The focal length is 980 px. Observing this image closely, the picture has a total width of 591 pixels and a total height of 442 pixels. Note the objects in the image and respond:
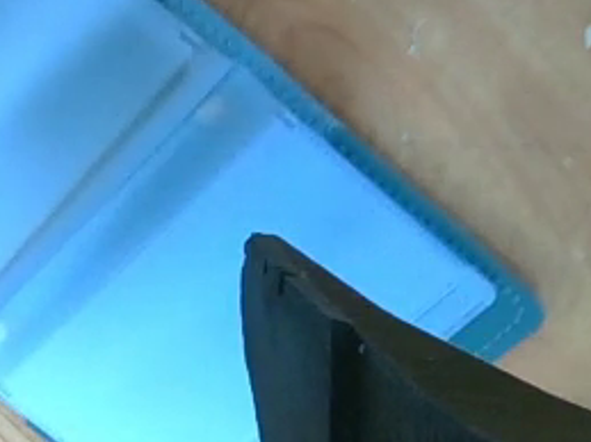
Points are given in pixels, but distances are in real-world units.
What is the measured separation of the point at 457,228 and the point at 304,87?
0.042m

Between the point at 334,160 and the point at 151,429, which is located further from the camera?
the point at 151,429

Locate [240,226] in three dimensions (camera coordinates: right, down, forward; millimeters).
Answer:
(-12, 1, 208)

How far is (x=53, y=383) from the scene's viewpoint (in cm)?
22.2

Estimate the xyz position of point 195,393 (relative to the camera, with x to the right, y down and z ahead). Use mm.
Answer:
(-23, 38, 225)

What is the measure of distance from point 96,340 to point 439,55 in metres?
0.094

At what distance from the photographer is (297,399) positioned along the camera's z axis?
118mm

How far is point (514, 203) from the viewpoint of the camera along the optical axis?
0.213 metres

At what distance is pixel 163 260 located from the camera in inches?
8.29

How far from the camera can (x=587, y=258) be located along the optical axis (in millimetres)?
218

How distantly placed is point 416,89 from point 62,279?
0.273 ft

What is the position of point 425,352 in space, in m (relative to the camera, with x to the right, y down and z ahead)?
(0.012, 0.013, 0.104)

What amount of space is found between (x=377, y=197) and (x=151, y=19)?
0.057 meters

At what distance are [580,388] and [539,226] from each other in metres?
0.039

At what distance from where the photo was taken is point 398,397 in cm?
9.1

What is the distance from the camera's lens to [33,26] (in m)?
0.188

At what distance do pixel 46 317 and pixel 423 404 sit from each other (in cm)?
14.2

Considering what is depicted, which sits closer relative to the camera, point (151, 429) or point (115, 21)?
point (115, 21)

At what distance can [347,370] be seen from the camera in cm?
10.0

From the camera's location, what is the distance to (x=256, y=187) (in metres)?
0.205
